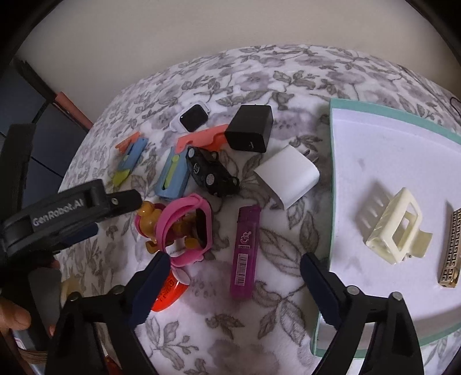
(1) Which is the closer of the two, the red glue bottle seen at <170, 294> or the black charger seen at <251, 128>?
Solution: red glue bottle
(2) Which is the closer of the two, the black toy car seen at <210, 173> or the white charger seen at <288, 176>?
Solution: white charger
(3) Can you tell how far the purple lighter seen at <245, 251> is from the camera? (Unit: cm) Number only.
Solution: 14.0
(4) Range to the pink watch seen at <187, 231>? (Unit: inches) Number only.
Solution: 5.8
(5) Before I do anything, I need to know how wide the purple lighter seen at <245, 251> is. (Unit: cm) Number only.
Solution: 2.0
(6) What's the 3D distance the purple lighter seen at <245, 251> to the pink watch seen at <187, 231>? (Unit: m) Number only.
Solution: 0.052
